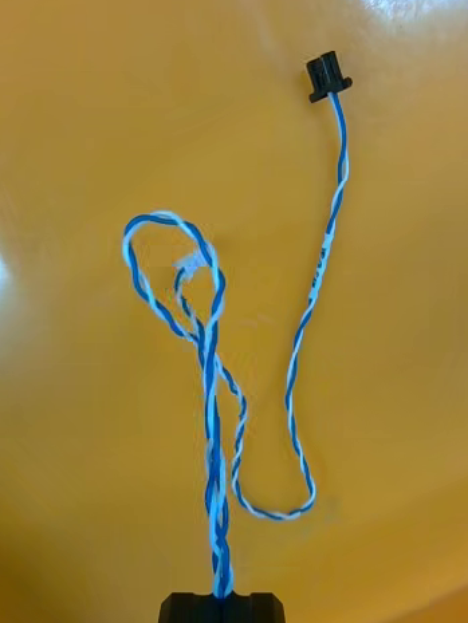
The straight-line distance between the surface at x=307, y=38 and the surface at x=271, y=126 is 2.5 cm.
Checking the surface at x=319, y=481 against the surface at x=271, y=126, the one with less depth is the surface at x=271, y=126.
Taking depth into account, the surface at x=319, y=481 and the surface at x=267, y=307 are 7.0 cm apart.
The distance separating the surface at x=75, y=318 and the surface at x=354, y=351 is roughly 9.4 cm.
